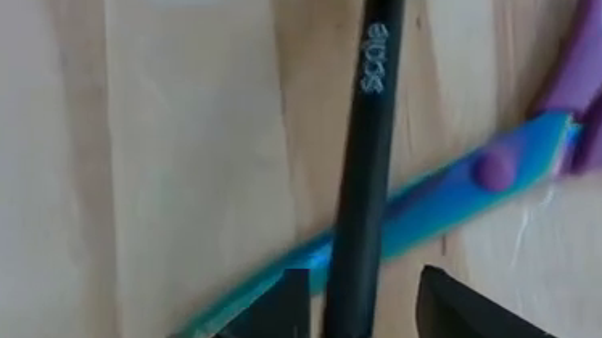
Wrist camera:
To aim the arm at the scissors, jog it 60 mm right and 27 mm up.
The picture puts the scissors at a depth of 137 mm.
